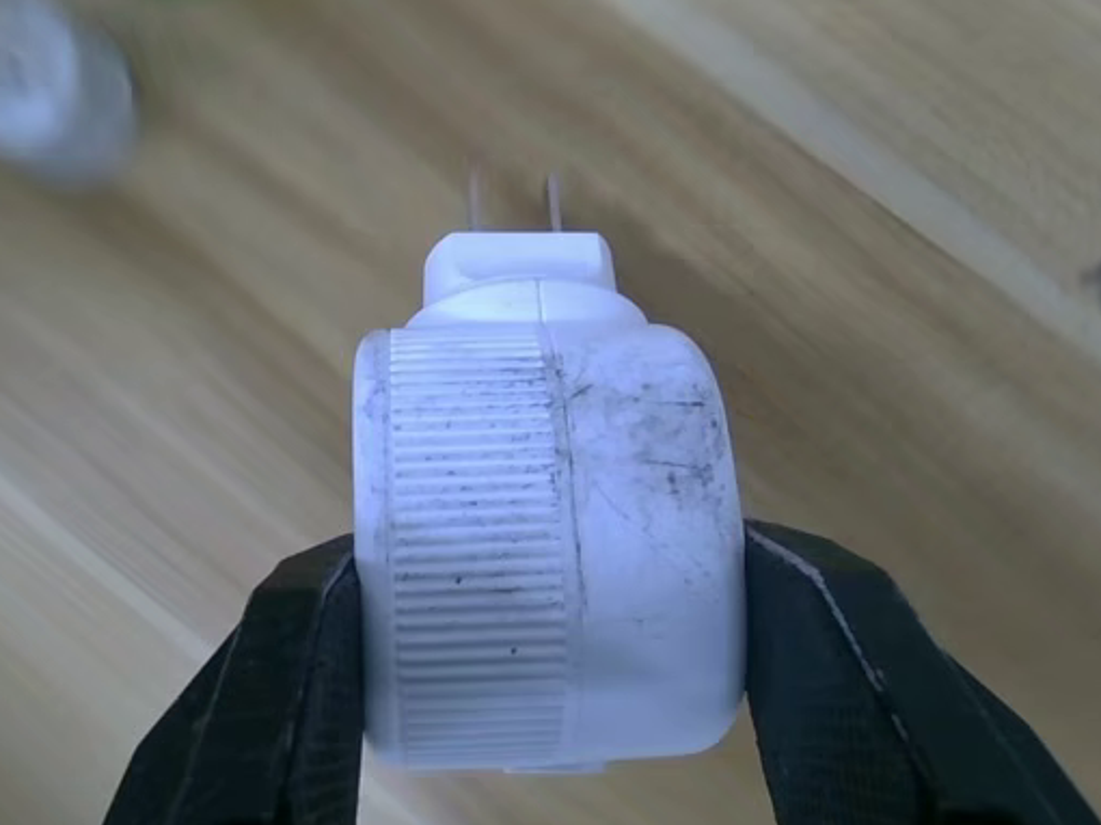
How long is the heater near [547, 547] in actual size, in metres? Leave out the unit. 0.067
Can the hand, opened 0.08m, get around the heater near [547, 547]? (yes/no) Yes.
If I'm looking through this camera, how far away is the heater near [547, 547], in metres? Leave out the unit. 0.086
